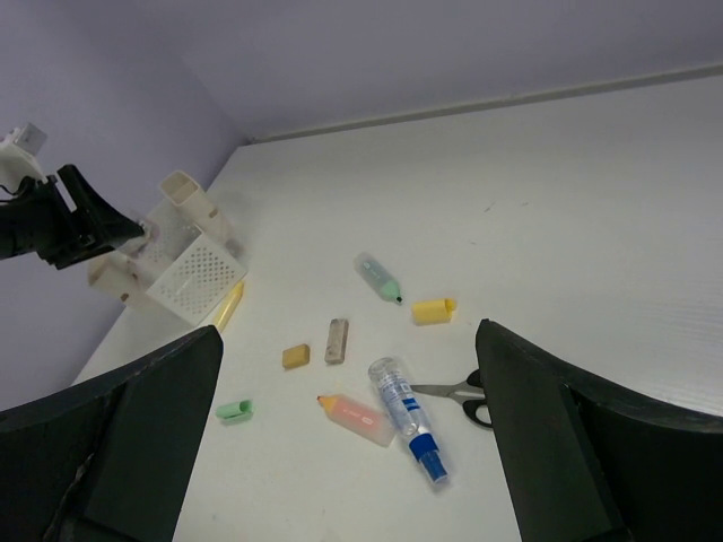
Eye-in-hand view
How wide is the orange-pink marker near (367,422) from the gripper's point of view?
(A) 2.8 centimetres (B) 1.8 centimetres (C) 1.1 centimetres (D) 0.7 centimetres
(A) 2.8 centimetres
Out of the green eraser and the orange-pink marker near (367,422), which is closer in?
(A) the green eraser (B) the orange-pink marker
(B) the orange-pink marker
